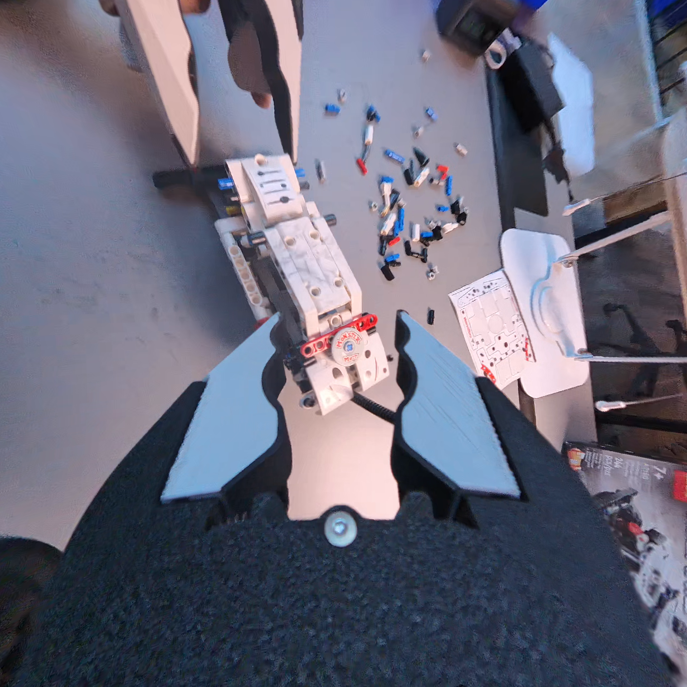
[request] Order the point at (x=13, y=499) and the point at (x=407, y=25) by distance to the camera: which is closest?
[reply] The point at (x=13, y=499)
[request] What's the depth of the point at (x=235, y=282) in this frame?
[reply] 227 mm
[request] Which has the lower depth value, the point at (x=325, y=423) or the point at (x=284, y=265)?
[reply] The point at (x=284, y=265)
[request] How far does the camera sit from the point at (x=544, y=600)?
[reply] 43 mm
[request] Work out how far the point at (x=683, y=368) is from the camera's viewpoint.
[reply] 1570 mm
